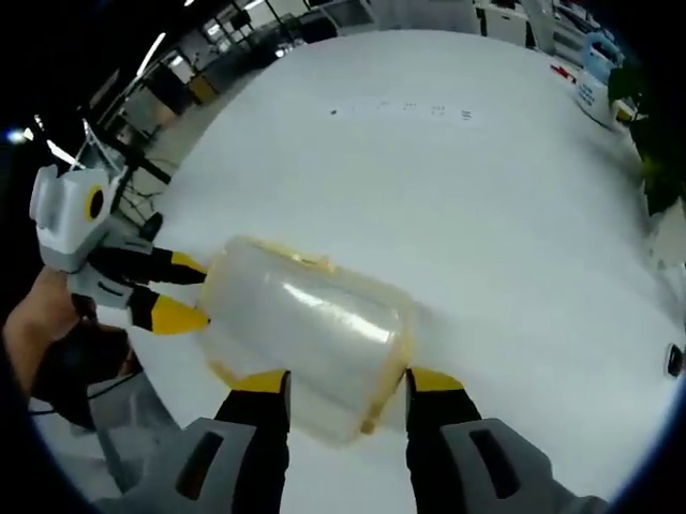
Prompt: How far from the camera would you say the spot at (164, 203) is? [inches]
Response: Maybe 17.6 inches.

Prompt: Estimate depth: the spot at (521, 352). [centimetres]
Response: The camera is 14.5 centimetres from the spot at (521, 352).

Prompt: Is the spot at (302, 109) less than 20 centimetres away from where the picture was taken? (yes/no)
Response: No

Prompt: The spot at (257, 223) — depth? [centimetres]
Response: Close to 28.3 centimetres.

